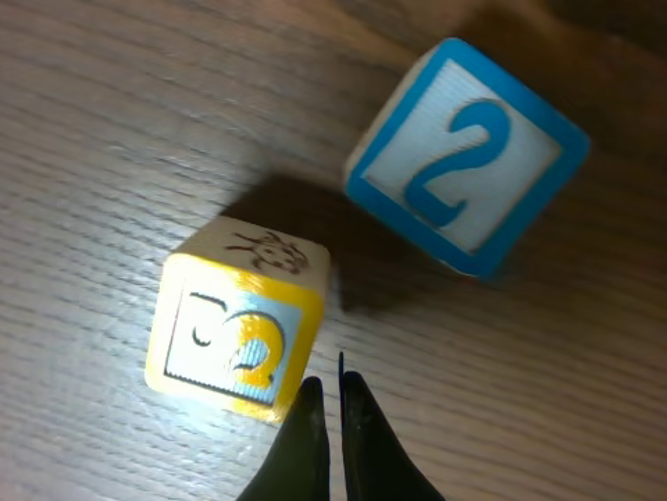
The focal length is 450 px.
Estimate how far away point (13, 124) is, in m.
0.105
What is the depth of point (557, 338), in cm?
11.2
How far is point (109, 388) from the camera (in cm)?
12.4
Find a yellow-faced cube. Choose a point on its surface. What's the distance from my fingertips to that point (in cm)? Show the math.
Where the fingertips would meet: pixel (318, 414), depth ≈ 9.5 cm
Yellow-faced cube: pixel (238, 313), depth ≈ 8.2 cm
Ahead = object depth − fingertip depth = 8.2 − 9.5 = -1.3 cm
Right of the fingertips ≈ -1.5 cm
Down from the fingertips ≈ -2.3 cm
Straight-line distance = √(ahead² + right² + down²) = √((-1.3)² + (-1.5)² + (-2.3)²) = 3.0 cm
